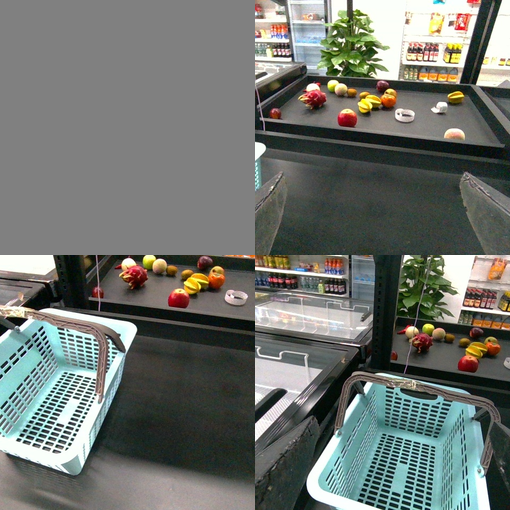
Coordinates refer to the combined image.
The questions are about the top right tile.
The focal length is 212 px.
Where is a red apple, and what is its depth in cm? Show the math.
Location: (347, 117)
Opposite edges: (337, 118), (357, 118)
Apparent span = 357 - 337 = 20 px
Real span ≈ 9.4 cm
Depth = focal length × real span / apparent span = 212 × 9.4 / 20 = 99.6 cm
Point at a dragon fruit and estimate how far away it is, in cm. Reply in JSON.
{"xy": [313, 98], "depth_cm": 117.8}
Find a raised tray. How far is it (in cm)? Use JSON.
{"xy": [420, 130], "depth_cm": 98.6}
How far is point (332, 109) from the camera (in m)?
1.21
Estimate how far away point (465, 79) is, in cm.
181.8
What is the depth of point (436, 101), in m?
1.29
